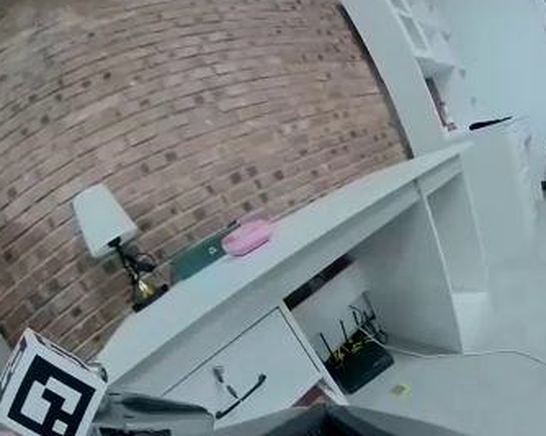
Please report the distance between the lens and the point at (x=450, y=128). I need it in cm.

144.3 centimetres.

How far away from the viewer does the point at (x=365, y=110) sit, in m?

Roughly 1.505 metres.

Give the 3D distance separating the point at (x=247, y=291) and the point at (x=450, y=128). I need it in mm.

1783 millimetres

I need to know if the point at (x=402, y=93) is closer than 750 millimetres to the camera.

nope

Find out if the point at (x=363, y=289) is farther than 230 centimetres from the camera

nope

